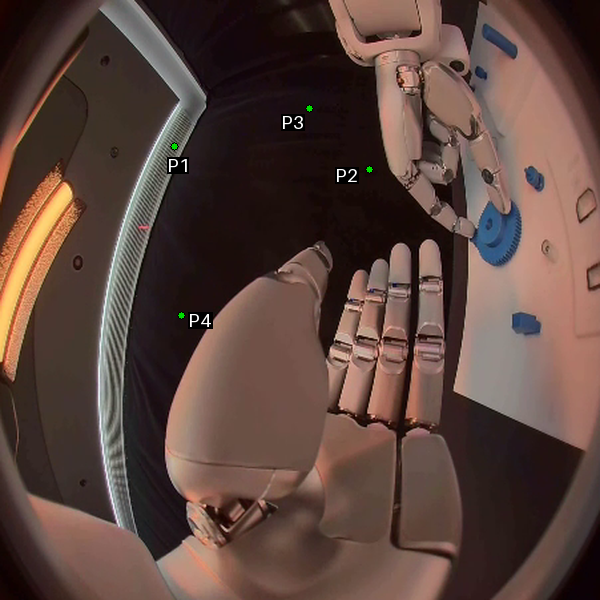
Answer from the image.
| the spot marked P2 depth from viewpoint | 0.609m |
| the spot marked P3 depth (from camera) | 0.743m |
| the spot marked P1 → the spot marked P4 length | 1.084m |
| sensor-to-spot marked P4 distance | 0.808m |
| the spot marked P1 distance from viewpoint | 1.004m |
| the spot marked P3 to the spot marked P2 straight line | 0.468m |
